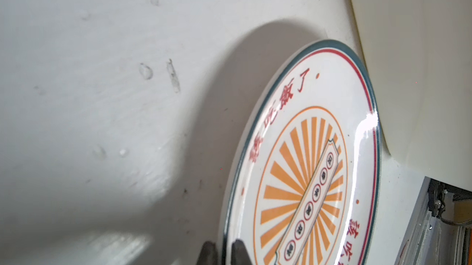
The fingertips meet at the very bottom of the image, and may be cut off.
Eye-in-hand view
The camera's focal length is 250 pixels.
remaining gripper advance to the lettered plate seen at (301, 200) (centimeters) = 4.9
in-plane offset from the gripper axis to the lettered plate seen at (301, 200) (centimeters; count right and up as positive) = +4.9, -2.5
